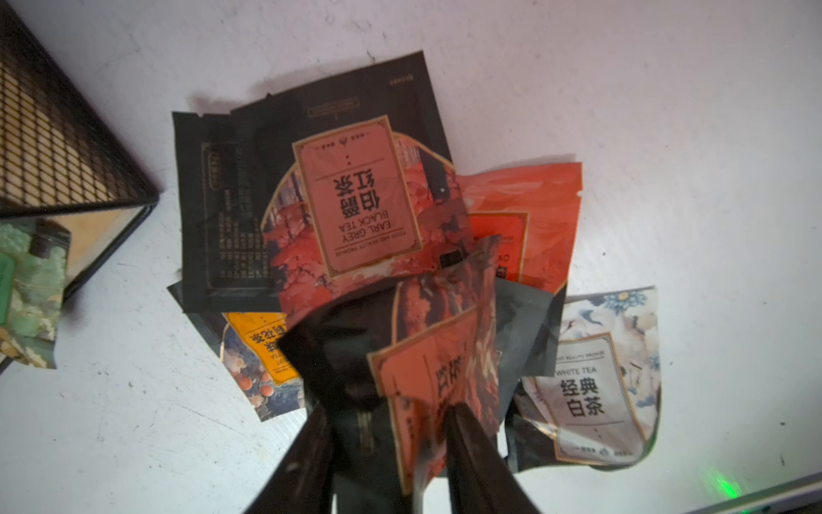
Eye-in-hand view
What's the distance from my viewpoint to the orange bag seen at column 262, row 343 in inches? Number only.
6.0
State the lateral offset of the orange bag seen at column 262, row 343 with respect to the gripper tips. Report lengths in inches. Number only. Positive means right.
-3.0
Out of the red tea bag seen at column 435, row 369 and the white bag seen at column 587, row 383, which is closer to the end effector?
red tea bag
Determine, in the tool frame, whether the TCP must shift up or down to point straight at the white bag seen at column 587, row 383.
down
